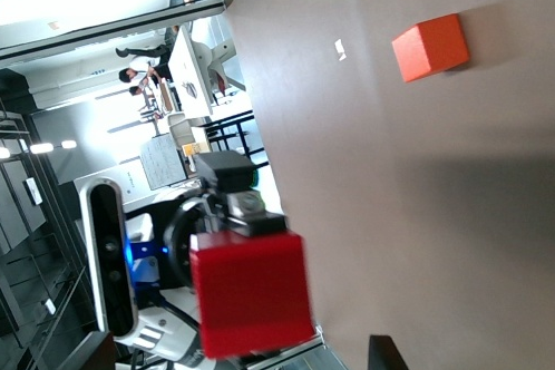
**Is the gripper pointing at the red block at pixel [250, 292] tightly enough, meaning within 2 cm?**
yes

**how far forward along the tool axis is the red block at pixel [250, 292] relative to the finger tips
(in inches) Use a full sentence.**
Moving straight along its axis, the tool tip reaches the level of the red block at pixel [250, 292] after 1.3 in.

